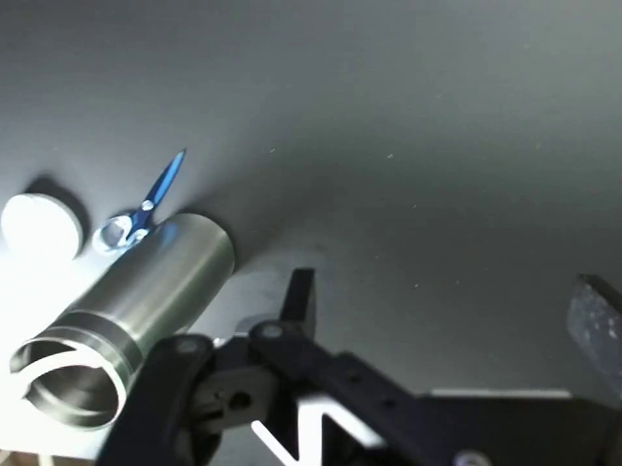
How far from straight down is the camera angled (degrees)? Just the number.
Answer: 25
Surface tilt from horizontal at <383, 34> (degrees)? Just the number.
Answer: 0
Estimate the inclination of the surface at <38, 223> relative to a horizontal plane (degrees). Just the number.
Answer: 1
